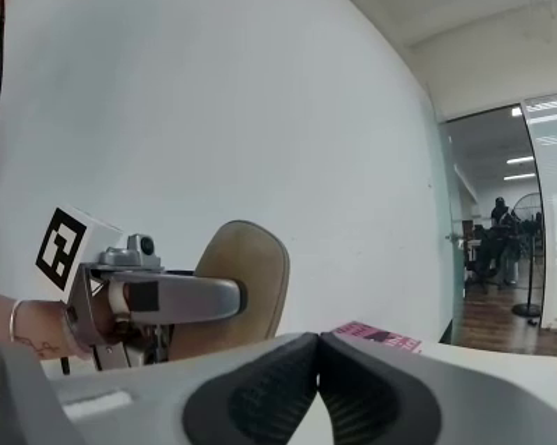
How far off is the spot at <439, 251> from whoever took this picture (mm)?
The range from the camera to the spot at <439, 251> is 1348 millimetres.
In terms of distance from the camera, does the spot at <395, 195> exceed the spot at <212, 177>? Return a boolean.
true
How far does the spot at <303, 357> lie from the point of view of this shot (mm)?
In camera coordinates, the spot at <303, 357> has a depth of 90 millimetres.
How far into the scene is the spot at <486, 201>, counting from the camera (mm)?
The spot at <486, 201> appears at a camera distance of 1934 millimetres.
